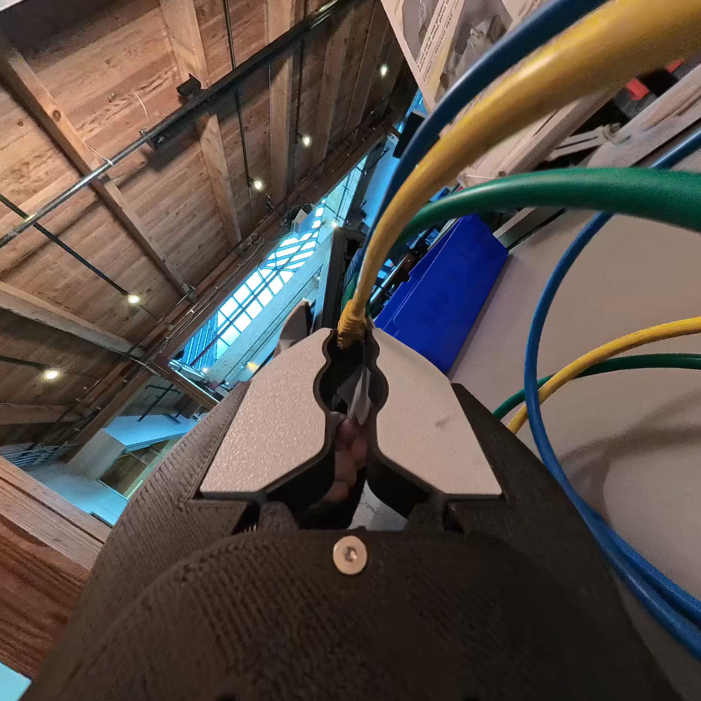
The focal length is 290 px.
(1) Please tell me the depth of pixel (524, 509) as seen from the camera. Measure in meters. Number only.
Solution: 0.06
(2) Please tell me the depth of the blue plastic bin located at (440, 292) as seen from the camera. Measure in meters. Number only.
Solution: 0.41
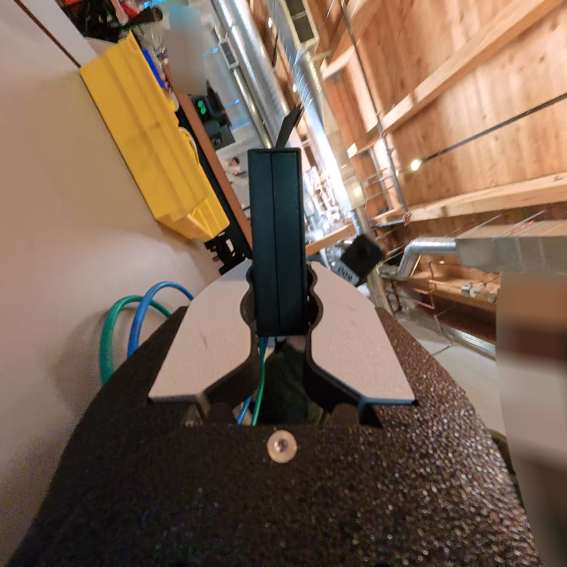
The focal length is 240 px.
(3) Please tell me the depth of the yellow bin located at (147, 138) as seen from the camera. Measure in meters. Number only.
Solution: 0.38
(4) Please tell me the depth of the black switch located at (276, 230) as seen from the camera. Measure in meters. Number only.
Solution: 0.11
